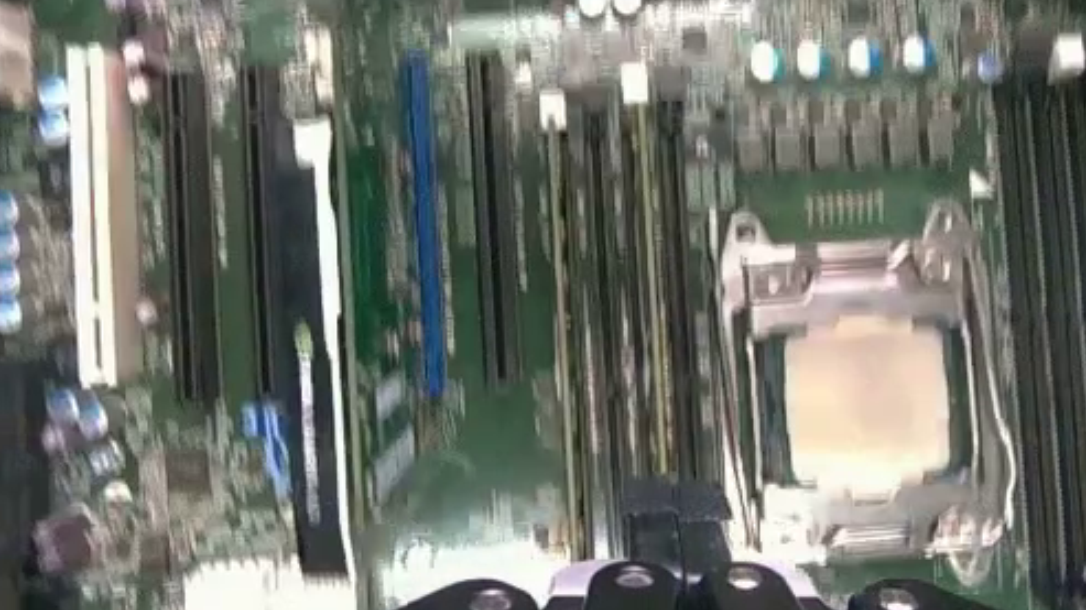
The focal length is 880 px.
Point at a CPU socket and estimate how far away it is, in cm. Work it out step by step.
Location: (866, 430)
Edges: (857, 241), (874, 555)
Apparent size = sqrt((874 - 857)^2 + (555 - 241)^2) = 314 px
True size ≈ 8.4 cm
Depth = focal length * true size / apparent size = 880 * 8.4 / 314 = 23.5 cm
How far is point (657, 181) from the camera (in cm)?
23.8
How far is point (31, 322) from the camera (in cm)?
22.9
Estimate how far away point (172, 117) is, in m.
0.235
